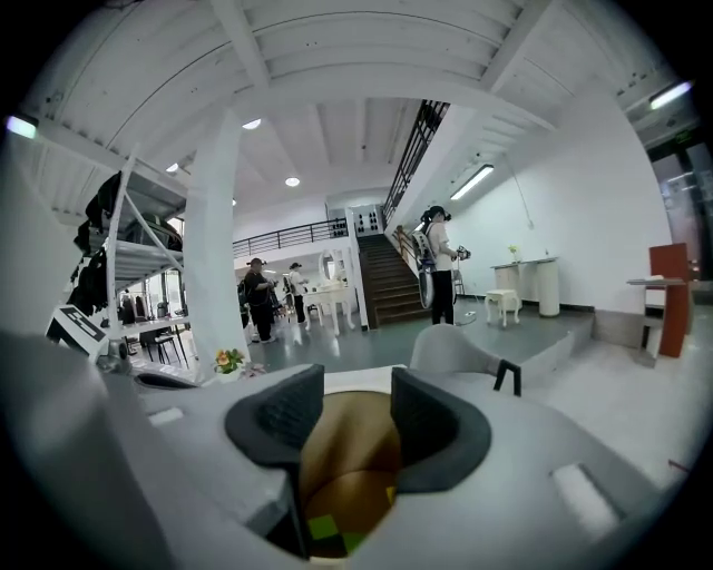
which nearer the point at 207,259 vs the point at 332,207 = point at 207,259
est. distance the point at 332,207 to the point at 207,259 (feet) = 20.6
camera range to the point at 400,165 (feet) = 12.0
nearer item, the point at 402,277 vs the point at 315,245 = point at 402,277
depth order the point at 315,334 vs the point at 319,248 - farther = point at 319,248
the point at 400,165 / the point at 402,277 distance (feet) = 9.4
